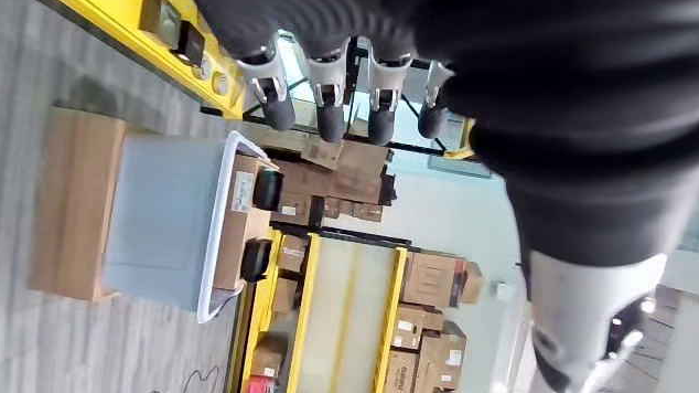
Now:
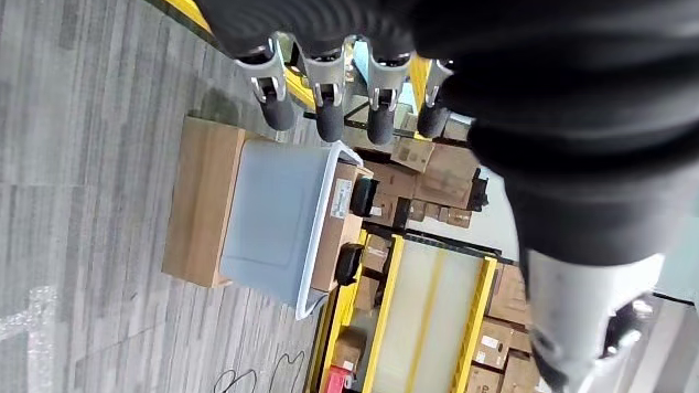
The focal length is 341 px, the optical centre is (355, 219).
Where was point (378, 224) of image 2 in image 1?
[293, 224]
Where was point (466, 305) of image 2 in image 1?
[383, 294]
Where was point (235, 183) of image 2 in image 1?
[115, 181]
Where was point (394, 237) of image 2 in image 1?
[310, 236]
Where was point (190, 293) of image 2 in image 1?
[67, 311]
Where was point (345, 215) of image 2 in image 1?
[248, 209]
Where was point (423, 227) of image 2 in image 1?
[339, 224]
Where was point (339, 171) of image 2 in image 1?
[238, 164]
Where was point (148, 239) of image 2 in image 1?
[4, 249]
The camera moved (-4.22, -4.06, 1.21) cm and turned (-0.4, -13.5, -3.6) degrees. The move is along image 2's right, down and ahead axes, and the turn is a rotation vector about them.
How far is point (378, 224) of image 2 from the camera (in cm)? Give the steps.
In image 1: (293, 224)
Lens distortion: small
Without the rotation = (293, 224) rotated by (0.4, 13.5, 3.6) degrees = (374, 220)
Parallax in x = 374 - 378 = -4 px, too small to triangulate
Depth by eye ≈ 289.2 cm
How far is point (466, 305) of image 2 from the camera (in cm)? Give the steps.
In image 1: (383, 294)
Lens distortion: small
Without the rotation = (383, 294) rotated by (0.4, 13.5, 3.6) degrees = (462, 299)
Parallax in y = 299 - 305 = -6 px, too small to triangulate
Depth by eye ≈ 315.6 cm
